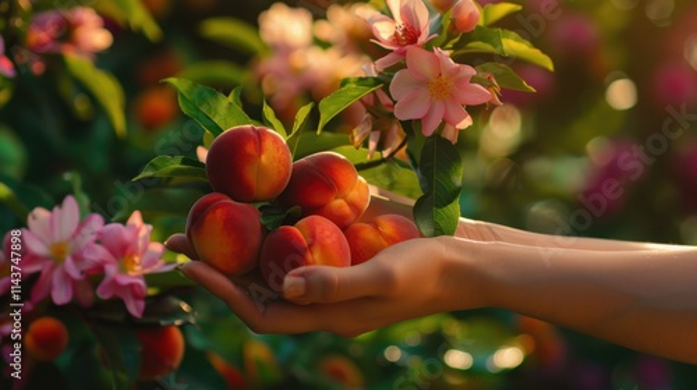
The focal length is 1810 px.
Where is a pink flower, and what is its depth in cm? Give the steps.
Position in the image: (60, 252)
Opposite edges: (60, 304), (66, 197)
Size in the image = √((66 − 60)² + (304 − 197)²) = 107 px
Actual size ≈ 7.1 cm
Depth = focal length × actual size ÷ size in the image = 1810 × 7.1 ÷ 107 = 120.1 cm
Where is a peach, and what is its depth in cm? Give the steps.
Position in the image: (326, 188)
Opposite edges: (290, 176), (368, 202)
Size in the image = √((368 − 290)² + (202 − 176)²) = 82 px
Actual size ≈ 4.8 cm
Depth = focal length × actual size ÷ size in the image = 1810 × 4.8 ÷ 82 = 106.0 cm
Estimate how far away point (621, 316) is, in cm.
108.0
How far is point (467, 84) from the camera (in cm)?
104.8
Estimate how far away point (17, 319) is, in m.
1.185
